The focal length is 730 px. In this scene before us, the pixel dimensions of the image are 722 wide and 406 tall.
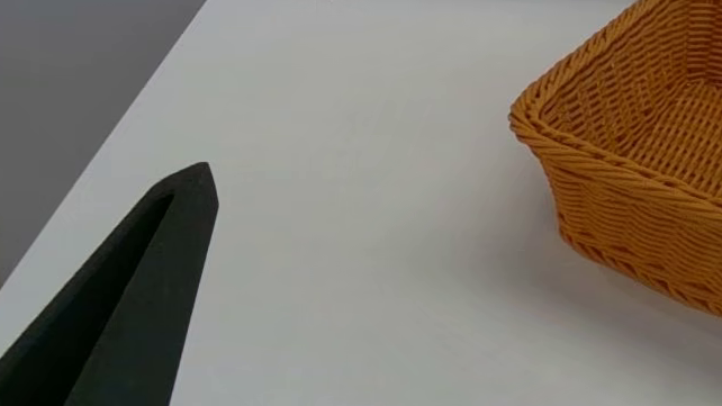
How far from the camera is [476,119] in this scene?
0.53 meters

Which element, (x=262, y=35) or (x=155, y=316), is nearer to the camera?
(x=155, y=316)

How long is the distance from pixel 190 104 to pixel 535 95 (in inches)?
10.35

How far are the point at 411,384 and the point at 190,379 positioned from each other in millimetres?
105

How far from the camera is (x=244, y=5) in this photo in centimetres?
67.2

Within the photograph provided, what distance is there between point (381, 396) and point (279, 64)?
0.32 metres

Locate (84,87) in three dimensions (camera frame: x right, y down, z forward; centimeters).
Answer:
(-30.1, -12.8, 84.3)

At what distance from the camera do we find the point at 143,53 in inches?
31.65

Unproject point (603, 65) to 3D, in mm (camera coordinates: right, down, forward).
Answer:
(153, -87, 445)

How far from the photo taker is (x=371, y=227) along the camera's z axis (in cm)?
43.8

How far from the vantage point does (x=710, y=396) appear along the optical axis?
338 millimetres

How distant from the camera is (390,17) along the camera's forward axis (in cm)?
65.3

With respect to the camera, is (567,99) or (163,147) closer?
(567,99)

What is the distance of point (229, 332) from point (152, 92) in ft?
0.80

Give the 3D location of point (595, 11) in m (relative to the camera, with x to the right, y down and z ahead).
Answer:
(0.222, -0.180, 0.665)

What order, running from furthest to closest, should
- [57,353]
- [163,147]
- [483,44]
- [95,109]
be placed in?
[95,109] > [483,44] > [163,147] > [57,353]

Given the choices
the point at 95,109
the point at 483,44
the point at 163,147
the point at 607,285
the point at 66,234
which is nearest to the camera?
the point at 607,285

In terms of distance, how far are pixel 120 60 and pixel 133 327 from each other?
0.78 m

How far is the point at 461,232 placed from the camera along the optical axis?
0.43 meters

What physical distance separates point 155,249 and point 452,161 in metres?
0.40

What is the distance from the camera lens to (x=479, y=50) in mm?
605

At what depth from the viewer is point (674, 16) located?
0.51 m

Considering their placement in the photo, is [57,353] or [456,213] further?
[456,213]
